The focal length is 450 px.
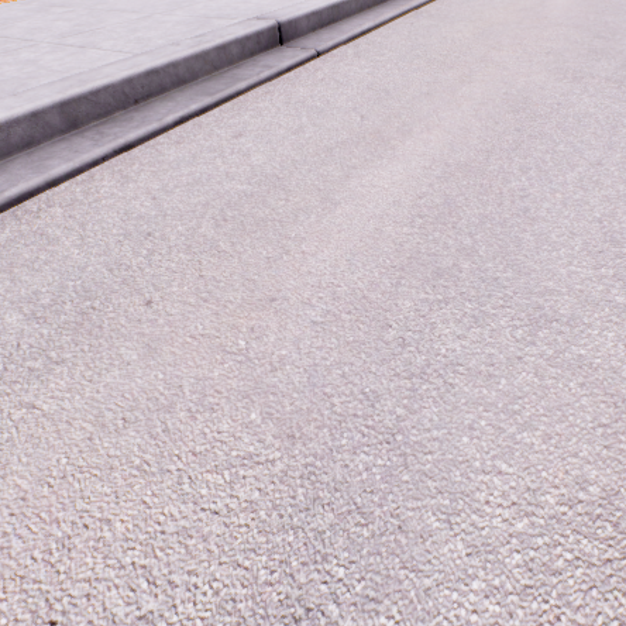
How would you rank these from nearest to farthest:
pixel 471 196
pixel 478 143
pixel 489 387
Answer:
pixel 489 387 → pixel 471 196 → pixel 478 143

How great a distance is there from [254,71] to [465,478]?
11.3 feet

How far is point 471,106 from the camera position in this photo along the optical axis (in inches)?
110

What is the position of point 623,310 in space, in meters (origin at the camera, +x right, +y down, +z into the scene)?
(1.04, -0.01, 1.42)

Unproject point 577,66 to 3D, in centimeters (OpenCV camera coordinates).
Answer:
(209, -194, 318)

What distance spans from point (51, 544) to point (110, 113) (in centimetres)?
268

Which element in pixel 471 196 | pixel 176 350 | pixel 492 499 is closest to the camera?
pixel 492 499

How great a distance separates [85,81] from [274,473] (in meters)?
2.85

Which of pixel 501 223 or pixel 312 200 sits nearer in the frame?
pixel 501 223

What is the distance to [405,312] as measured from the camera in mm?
1531

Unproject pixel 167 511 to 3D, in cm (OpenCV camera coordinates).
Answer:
(-34, 46, 117)

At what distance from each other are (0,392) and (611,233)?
2.23m

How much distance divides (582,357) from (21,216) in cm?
248

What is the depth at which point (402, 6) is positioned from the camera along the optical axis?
5036 mm

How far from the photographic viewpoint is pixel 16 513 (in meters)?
1.22

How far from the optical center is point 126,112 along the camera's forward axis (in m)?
3.03

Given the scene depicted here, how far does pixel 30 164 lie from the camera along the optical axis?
254 cm

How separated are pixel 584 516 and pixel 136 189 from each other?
2307 mm

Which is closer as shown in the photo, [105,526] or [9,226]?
[105,526]

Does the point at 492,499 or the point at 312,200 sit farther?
the point at 312,200

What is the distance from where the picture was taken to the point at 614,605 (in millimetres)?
904

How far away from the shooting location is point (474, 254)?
67.2 inches

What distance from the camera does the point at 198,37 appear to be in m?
3.57
